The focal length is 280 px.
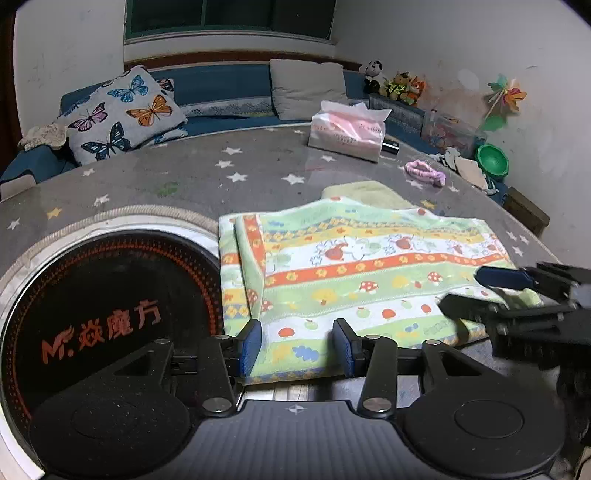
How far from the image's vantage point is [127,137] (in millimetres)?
1017

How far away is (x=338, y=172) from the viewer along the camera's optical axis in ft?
1.23

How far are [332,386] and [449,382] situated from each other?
0.11 metres

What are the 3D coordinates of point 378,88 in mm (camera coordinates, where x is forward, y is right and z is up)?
(1923, 680, 1446)

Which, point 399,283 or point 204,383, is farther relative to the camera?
point 399,283

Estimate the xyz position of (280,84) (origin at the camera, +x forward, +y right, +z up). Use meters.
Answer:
(1.569, -0.115, 1.171)

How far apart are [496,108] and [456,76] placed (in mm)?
400

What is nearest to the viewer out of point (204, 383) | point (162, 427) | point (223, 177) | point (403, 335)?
point (162, 427)

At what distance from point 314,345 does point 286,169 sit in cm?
27.3

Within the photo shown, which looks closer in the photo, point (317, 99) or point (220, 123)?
point (220, 123)

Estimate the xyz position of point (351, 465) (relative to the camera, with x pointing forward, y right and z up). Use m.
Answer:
(0.041, 0.010, -0.039)

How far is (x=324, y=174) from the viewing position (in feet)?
1.20

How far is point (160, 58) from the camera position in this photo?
4.418ft

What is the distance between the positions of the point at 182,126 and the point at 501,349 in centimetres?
155.5

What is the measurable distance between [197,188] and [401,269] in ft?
0.79

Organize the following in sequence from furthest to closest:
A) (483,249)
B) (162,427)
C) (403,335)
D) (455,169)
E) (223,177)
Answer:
(455,169) → (223,177) → (483,249) → (403,335) → (162,427)

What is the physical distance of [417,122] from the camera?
5.517 ft

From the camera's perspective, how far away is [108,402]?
51 millimetres

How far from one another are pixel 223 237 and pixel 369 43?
8.857ft

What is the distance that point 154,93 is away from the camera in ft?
3.58

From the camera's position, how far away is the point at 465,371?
2.89 inches

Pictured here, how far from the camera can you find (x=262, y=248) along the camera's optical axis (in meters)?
0.22

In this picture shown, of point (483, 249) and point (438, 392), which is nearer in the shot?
point (438, 392)
